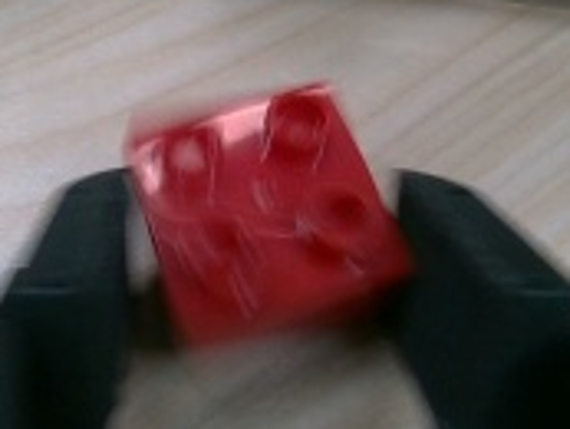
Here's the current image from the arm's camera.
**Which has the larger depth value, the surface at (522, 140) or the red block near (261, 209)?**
the surface at (522, 140)

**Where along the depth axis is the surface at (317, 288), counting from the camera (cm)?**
8.5 centimeters

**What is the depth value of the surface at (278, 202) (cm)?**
8.8 centimeters

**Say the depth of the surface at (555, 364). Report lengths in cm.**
7.6 centimeters

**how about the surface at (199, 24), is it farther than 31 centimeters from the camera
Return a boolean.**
false

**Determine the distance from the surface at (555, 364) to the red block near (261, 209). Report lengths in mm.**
36 millimeters

